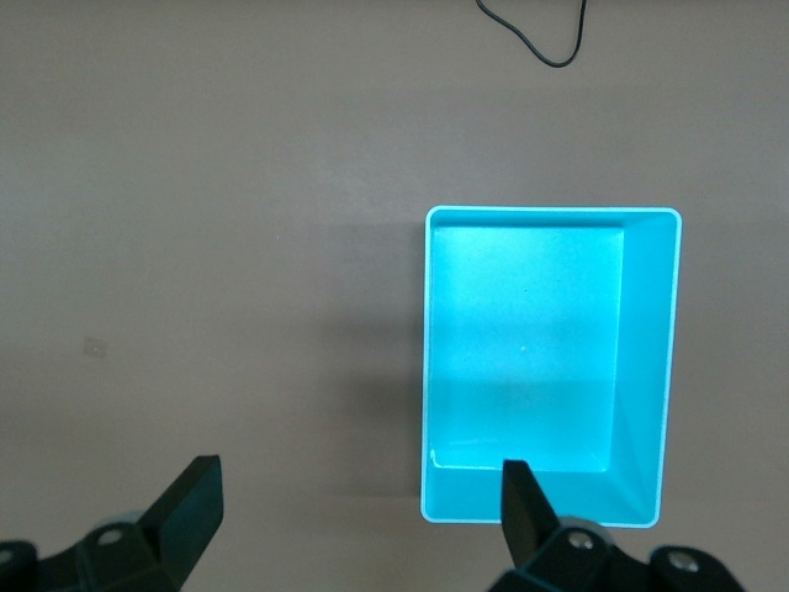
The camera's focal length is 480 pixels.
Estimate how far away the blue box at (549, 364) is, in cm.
50.4
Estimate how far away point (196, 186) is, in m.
0.559
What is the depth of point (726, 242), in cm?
54.1
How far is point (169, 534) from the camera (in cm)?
11.6
